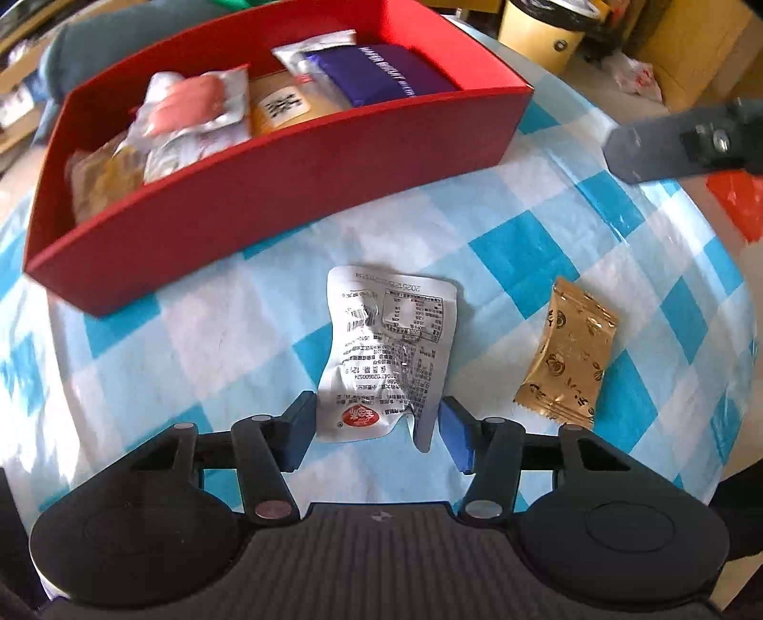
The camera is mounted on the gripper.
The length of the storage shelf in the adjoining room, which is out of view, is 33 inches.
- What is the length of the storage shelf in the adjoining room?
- The storage shelf in the adjoining room is 33 inches long.
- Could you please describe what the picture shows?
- The picture shows a black two-fingered gripper positioned around a silvery-white printed packet, with a gold wrapper to the right and a red box of packaged items behind.
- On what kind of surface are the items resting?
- The items are resting on a blue and white checked cloth.
- Set the gripper width for the silver snack packet @ x=389, y=353: how wide is it?
- roughly 5.7 cm
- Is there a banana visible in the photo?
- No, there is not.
- please estimate depth for the checked blue cloth @ x=515, y=248
- roughly 20.1 cm
